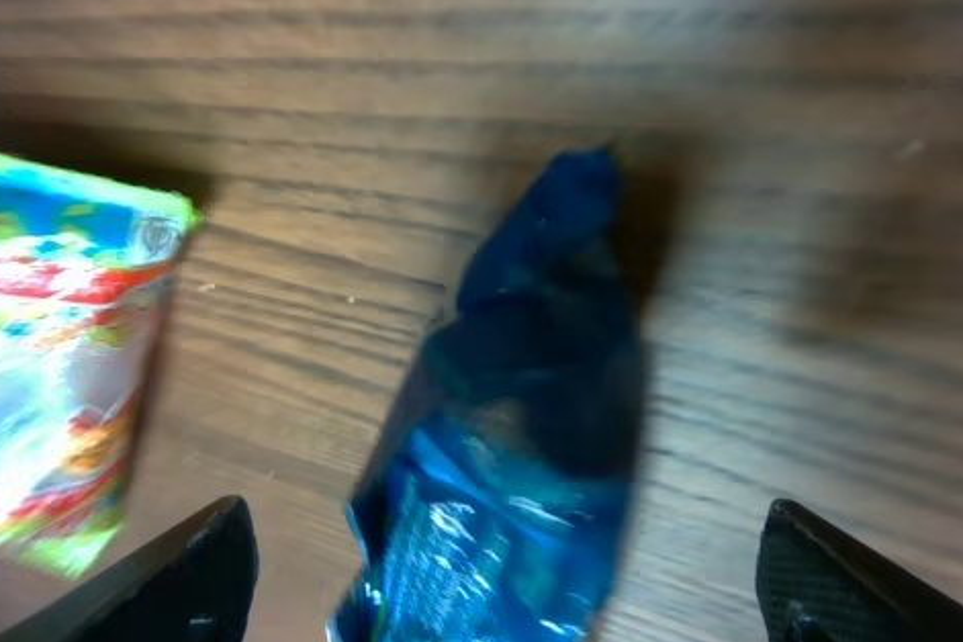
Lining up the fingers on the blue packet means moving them 0.3 in right and 1.0 in up.
